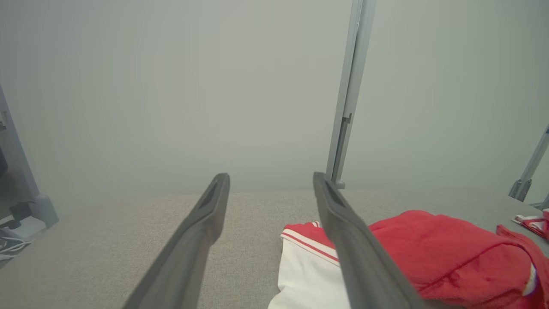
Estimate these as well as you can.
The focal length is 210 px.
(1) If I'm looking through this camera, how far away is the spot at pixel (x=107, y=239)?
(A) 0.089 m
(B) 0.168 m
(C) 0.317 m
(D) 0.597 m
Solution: C
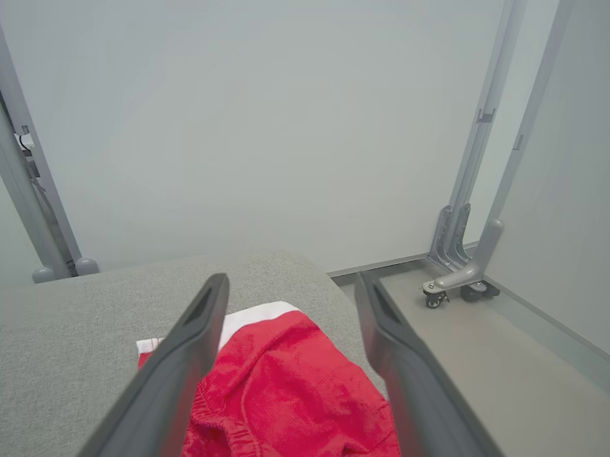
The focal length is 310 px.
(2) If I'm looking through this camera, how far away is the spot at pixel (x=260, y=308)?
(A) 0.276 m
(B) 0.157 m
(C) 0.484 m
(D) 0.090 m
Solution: A
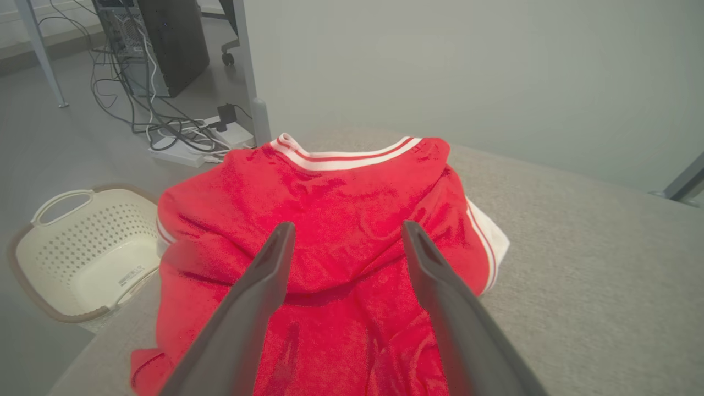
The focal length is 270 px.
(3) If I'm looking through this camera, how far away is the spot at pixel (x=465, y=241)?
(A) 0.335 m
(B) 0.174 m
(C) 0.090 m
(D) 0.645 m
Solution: B
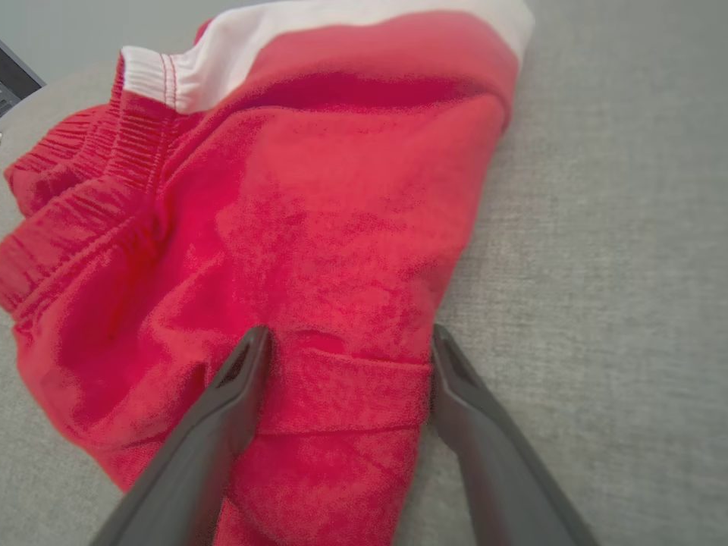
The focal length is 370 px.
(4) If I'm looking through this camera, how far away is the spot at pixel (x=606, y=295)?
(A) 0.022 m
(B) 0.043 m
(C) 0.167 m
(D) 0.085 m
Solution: D
